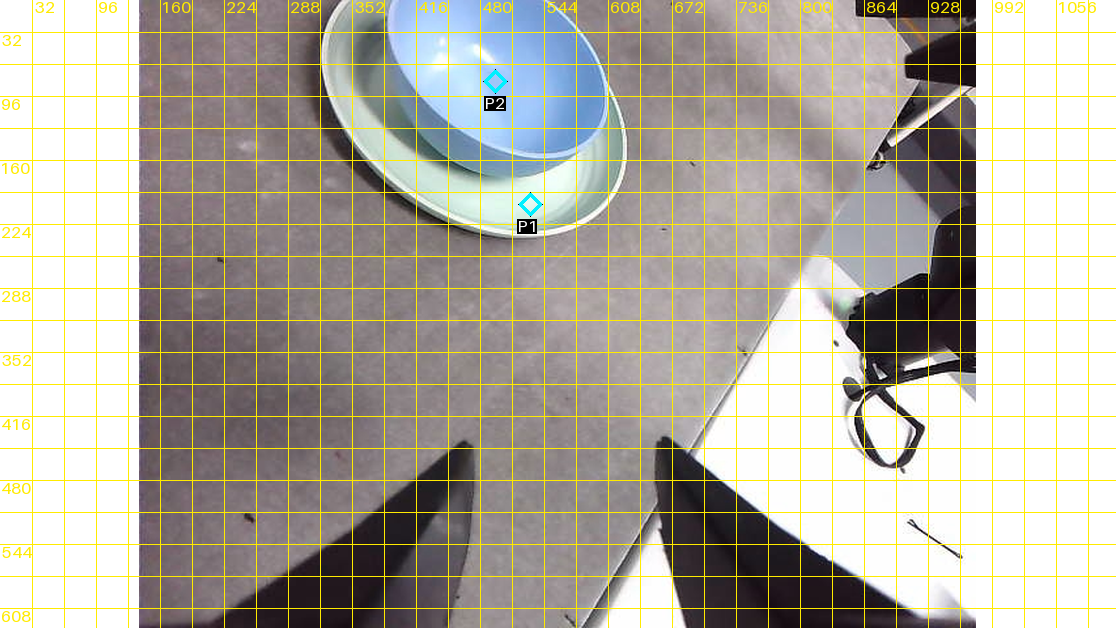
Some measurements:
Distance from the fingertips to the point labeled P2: 350 millimetres.
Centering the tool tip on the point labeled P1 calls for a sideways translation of 25 millimetres left.
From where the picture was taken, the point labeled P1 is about 387 millimetres away.
